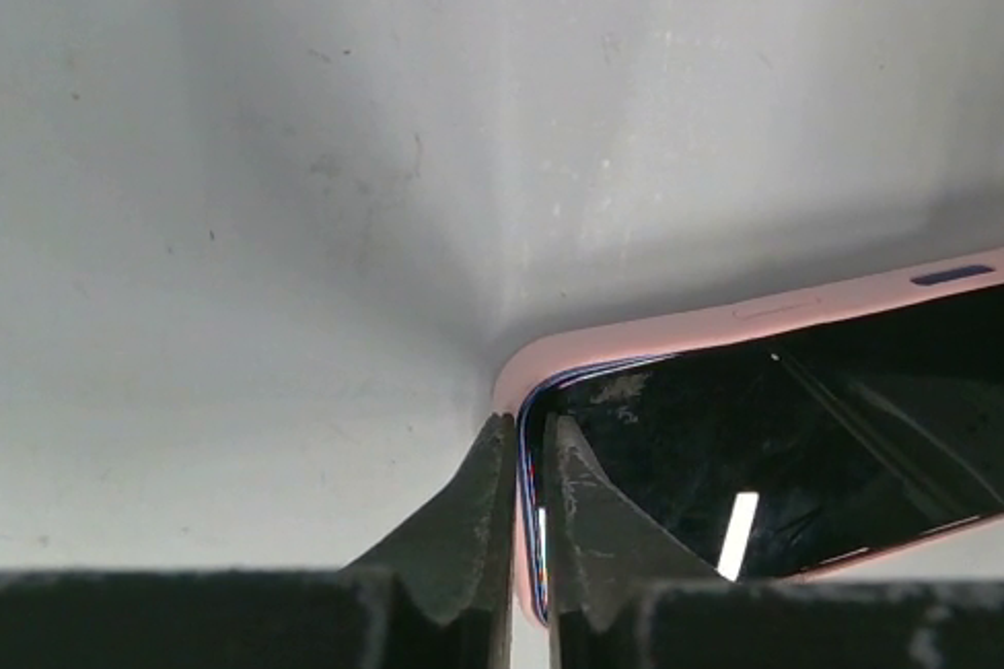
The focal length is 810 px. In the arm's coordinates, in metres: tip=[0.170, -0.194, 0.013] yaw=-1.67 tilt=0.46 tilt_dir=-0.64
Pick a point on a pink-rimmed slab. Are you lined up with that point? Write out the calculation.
Pink-rimmed slab: at (844, 408)
Where the gripper would land: (518, 407)
Gap right in the image ~ 0.067 m
Gap up in the image ~ -0.005 m
Image right, in the arm's axes = (cos(yaw), sin(yaw)) = (cos(-1.67), sin(-1.67)) = (-0.099, -0.995)
Image up, in the arm's axes = (-sin(yaw), cos(yaw)) = (0.995, -0.099)
Move = gap right * image right + gap up * image up = 0.067 * (-0.099, -0.995) + (-0.005) * (0.995, -0.099) = (-0.012, -0.066) m
Goal = tip + move = (0.170, -0.194) + (-0.012, -0.066) = (0.158, -0.260) m
Length of the move = sqrt((-0.012)**2 + (-0.066)**2) = 0.067 m
Lined up (within 0.02 m)? 0.067 >= 0.02, so no
